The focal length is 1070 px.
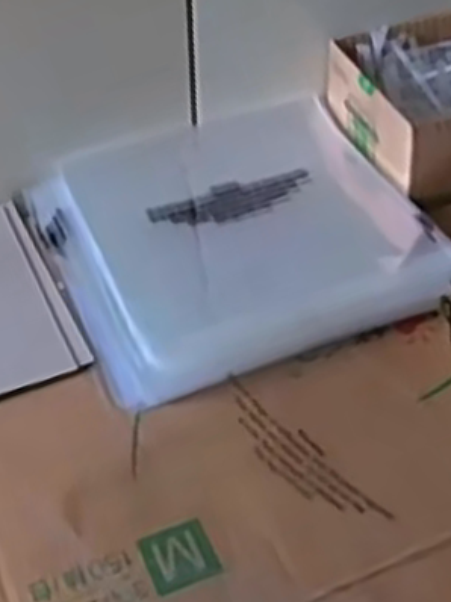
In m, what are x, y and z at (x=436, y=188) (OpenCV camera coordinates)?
(0.143, -0.077, 0.722)

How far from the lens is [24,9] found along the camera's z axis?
26.95 inches

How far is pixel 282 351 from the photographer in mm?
634

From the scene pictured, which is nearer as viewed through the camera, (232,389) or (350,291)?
(232,389)

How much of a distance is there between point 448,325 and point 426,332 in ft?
0.046

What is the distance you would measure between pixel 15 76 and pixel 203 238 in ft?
0.552

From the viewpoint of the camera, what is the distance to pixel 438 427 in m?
0.601

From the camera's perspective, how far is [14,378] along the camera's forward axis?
630 millimetres

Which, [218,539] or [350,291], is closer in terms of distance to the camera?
[218,539]

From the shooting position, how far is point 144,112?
743 mm

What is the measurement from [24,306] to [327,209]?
8.22 inches

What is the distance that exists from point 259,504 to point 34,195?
279 mm

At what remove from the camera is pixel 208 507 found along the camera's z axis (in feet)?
1.862

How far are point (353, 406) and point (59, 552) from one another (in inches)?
6.94

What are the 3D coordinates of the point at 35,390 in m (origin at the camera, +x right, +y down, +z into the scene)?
(-0.108, 0.050, 0.622)

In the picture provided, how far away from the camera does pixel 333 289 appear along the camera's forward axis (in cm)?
66.3

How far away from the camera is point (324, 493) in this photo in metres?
0.570

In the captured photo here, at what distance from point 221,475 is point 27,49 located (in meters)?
0.312

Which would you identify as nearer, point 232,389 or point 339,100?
point 232,389

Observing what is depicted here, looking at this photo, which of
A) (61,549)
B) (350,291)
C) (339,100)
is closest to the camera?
(61,549)

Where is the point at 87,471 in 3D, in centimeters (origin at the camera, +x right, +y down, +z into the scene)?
(-7.3, 8.8, 58.6)

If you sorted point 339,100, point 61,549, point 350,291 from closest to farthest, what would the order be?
point 61,549 → point 350,291 → point 339,100

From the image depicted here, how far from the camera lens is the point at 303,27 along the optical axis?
0.784 meters
